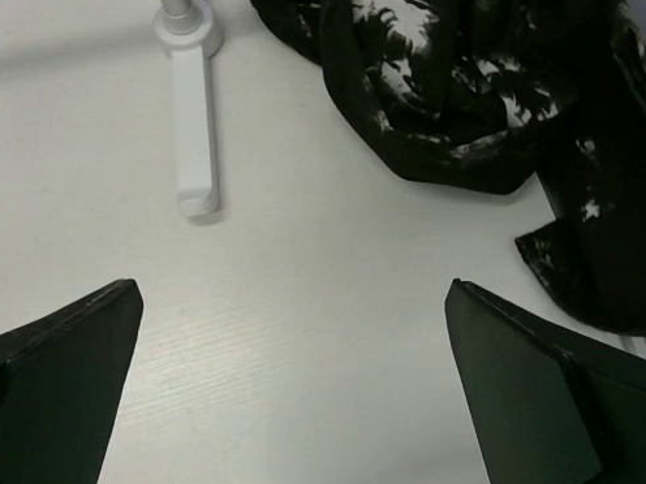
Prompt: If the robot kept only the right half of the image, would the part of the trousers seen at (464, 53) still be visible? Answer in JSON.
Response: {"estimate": "yes"}

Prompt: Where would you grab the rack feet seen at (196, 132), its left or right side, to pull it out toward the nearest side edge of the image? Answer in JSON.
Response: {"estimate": "left"}

